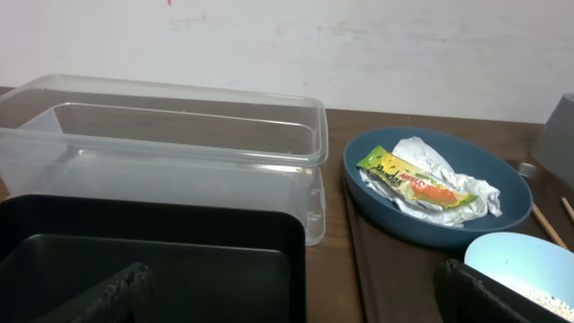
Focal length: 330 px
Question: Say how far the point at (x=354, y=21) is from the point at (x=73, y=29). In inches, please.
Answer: 18.6 inches.

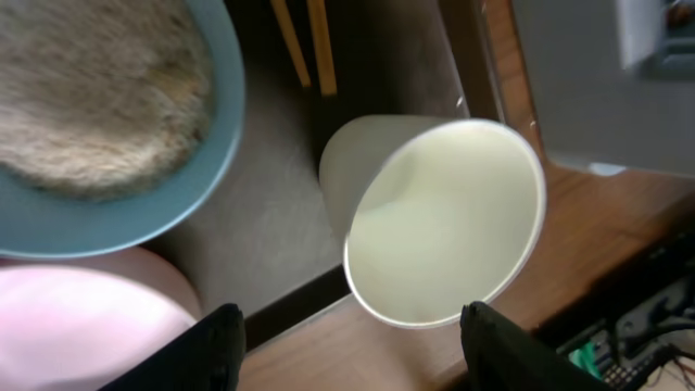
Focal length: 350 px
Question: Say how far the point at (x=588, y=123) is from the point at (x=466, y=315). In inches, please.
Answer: 6.0 inches.

